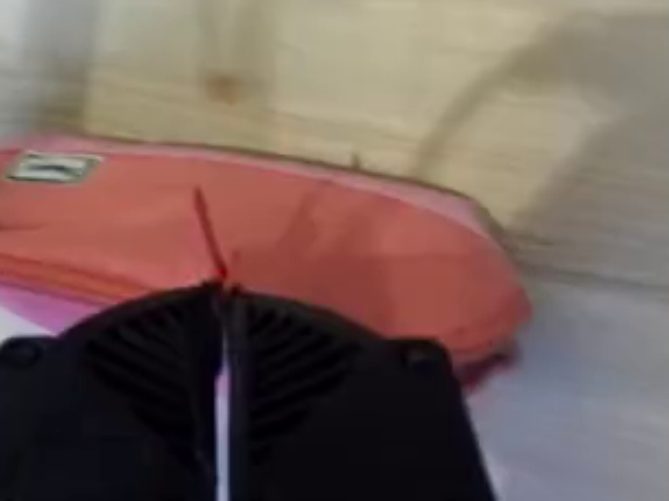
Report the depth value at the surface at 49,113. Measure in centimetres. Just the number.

33.6

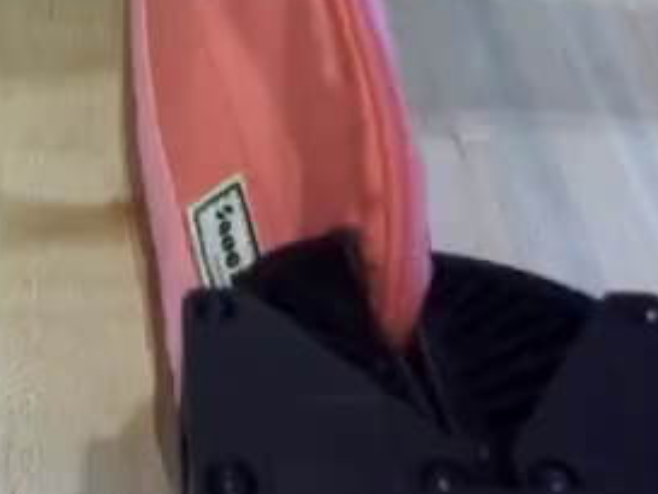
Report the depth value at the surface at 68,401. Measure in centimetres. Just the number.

24.0

